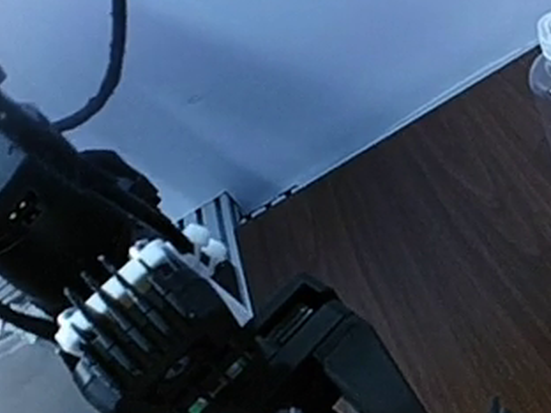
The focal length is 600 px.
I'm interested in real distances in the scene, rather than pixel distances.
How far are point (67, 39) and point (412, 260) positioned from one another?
42.1 centimetres

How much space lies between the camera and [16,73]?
613 mm

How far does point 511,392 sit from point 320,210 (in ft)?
1.013

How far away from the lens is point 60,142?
7.84 inches

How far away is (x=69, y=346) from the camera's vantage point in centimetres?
12.7

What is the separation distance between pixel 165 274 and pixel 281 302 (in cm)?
7.0

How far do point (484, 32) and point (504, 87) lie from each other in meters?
0.102

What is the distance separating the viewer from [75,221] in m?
0.201

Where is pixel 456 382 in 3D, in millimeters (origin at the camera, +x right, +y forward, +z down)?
(142, 462, 147)

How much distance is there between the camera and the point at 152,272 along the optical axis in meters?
0.138

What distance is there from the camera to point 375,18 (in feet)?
2.154

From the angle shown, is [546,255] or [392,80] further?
[392,80]

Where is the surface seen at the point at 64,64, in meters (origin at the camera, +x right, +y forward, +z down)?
(-0.234, 0.617, -0.146)

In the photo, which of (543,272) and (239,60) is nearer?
(543,272)

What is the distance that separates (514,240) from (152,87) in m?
0.417

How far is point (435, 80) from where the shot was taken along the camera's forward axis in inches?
28.54

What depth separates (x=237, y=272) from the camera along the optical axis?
675mm

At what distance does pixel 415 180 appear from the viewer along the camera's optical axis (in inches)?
24.49

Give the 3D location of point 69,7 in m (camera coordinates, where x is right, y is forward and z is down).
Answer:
(-0.221, 0.581, -0.198)

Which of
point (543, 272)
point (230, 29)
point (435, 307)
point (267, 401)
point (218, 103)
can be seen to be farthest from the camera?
point (218, 103)

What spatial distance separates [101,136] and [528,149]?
476 millimetres

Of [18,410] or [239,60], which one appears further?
[18,410]

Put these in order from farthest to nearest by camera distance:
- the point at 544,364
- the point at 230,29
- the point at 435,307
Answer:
the point at 230,29 > the point at 435,307 > the point at 544,364
